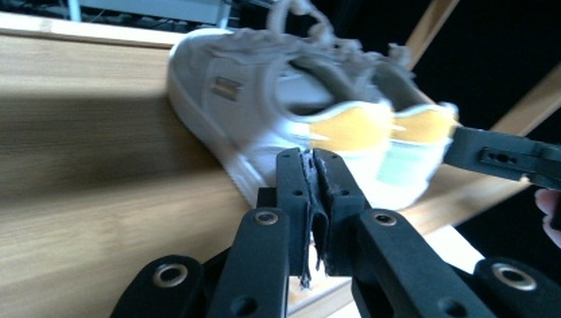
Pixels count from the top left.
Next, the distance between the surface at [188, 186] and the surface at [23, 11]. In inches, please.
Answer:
about 81.7 in
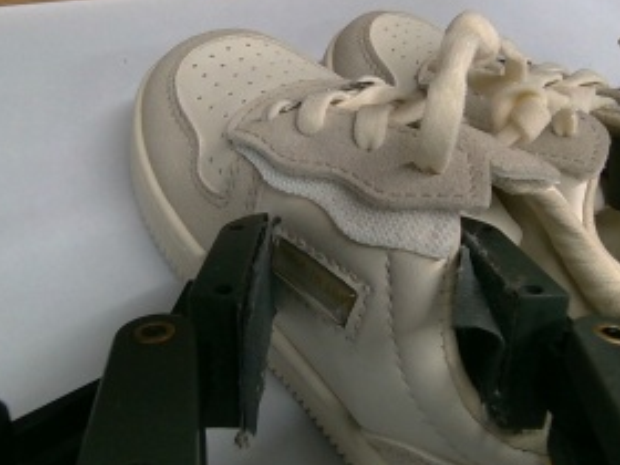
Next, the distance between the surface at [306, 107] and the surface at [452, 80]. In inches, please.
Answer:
about 1.1 in
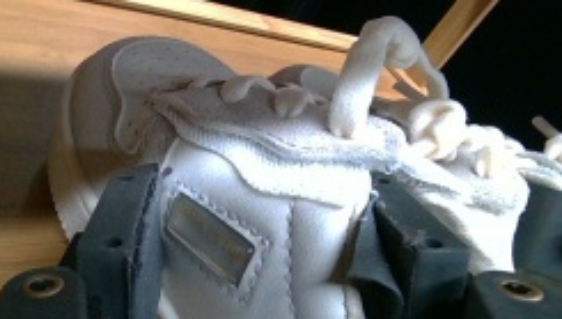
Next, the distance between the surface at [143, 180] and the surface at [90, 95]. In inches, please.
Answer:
about 2.1 in
